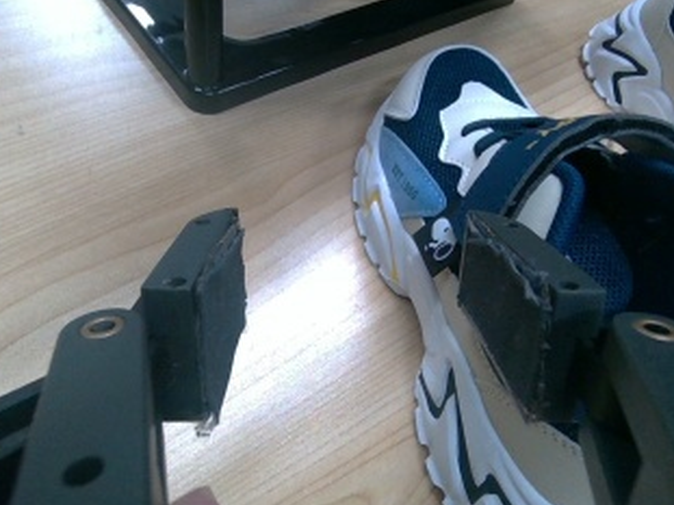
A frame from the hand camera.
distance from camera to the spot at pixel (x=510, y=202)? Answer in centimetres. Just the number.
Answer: 13.4
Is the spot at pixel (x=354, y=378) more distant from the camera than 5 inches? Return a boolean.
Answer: True
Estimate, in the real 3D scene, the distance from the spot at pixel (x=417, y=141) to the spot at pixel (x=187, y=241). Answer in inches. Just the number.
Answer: 4.9
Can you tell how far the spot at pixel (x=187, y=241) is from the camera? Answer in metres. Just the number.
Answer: 0.091
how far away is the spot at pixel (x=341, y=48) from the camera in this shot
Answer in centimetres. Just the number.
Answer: 26.5
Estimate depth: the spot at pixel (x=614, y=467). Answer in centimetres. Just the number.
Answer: 6.7
